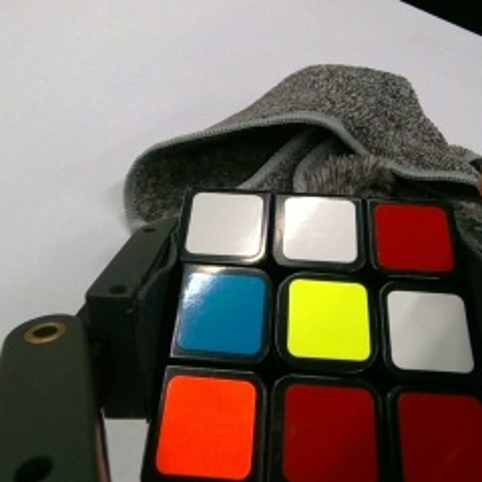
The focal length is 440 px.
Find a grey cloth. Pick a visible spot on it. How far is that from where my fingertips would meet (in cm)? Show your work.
Where the fingertips would meet: at (306, 249), depth ≈ 11.2 cm
Grey cloth: at (336, 135), depth ≈ 20.9 cm
Ahead = object depth − fingertip depth = 20.9 − 11.2 = 9.7 cm
Right of the fingertips ≈ 2.3 cm
Down from the fingertips ≈ -5.3 cm
Distance = √(ahead² + right² + down²) = √(9.7² + 2.3² + (-5.3)²) = 11.3 cm
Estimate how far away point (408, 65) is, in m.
0.357
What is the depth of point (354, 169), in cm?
19.9
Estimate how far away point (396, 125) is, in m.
0.228
